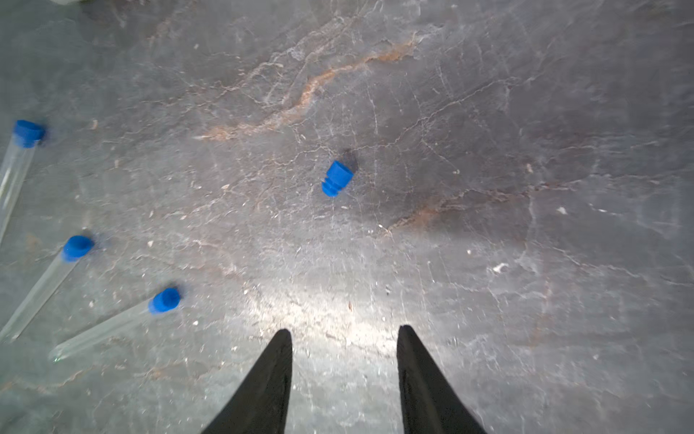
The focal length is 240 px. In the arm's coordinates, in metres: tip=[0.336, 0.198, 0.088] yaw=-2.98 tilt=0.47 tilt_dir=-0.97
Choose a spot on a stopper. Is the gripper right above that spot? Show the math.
Stopper: pixel (336, 178)
Going straight down, the gripper lands at: (366, 282)
Gap right in the image ≈ -0.019 m
Gap up in the image ≈ 0.068 m
Image right, in the arm's axes = (cos(yaw), sin(yaw)) = (cos(-2.98), sin(-2.98)) = (-0.987, -0.161)
Image up, in the arm's axes = (-sin(yaw), cos(yaw)) = (0.161, -0.987)
Move = gap right × image right + gap up × image up = -0.019 × (-0.987, -0.161) + 0.068 × (0.161, -0.987) = (0.030, -0.064) m
Target = tip + move = (0.336, 0.198) + (0.030, -0.064) = (0.366, 0.134) m
Distance to move = √(0.030² + (-0.064)²) = 0.071 m
Lined up (within 0.02 m)? 0.071 ≥ 0.02, so no
